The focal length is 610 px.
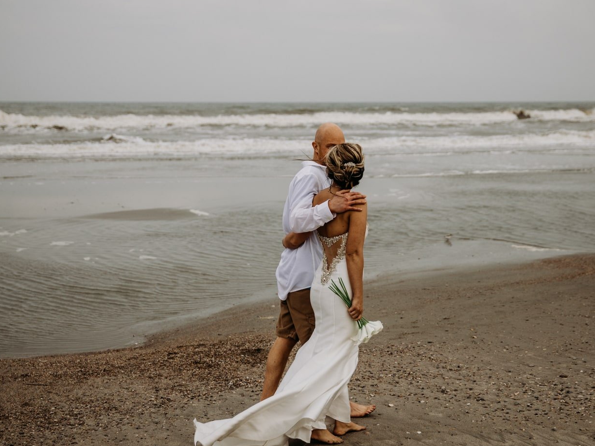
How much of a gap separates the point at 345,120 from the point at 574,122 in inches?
730

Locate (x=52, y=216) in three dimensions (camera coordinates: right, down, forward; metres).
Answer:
(-4.51, -0.11, 11.68)

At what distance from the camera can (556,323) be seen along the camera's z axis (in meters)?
5.70

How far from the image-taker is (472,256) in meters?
8.77

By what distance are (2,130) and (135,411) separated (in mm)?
35629

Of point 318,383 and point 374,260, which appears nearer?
point 318,383

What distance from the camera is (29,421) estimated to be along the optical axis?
4.07m

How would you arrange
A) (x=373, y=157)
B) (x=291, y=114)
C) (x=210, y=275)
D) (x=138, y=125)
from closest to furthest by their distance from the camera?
(x=210, y=275)
(x=373, y=157)
(x=138, y=125)
(x=291, y=114)

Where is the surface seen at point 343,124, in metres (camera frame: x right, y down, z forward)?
(3.42, -7.28, 45.21)

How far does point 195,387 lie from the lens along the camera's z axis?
4601 mm

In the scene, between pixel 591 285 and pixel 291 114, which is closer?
pixel 591 285

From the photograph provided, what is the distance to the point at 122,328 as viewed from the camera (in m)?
6.42

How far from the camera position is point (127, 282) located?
309 inches

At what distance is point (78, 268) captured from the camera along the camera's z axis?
8385 millimetres

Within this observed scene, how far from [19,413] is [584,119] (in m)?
56.0

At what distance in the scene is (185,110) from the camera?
212 feet

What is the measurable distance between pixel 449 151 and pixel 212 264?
19.0m

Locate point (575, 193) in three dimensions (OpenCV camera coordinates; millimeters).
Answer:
(6514, -691, 13930)

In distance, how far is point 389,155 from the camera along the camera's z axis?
78.8ft

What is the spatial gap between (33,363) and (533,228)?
27.1 feet

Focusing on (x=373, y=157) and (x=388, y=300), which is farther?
(x=373, y=157)

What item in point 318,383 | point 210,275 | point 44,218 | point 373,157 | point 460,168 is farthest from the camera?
point 373,157

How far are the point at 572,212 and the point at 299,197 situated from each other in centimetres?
988
